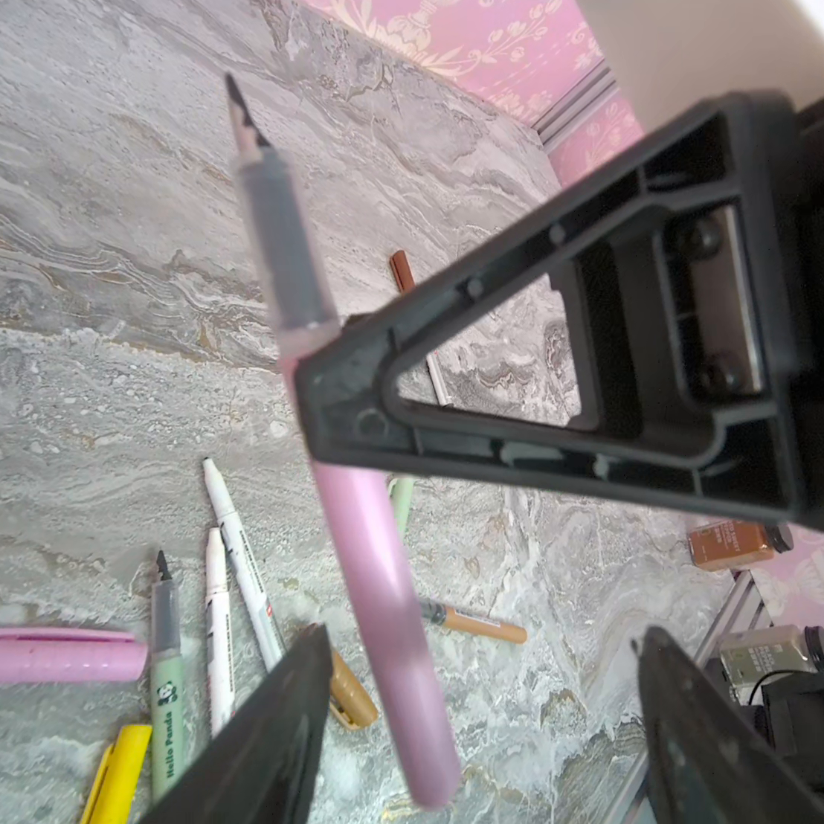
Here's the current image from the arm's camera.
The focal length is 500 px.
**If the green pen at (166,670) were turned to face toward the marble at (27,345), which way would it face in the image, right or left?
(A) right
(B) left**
B

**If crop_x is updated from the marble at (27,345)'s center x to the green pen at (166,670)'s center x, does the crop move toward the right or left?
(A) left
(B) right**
B

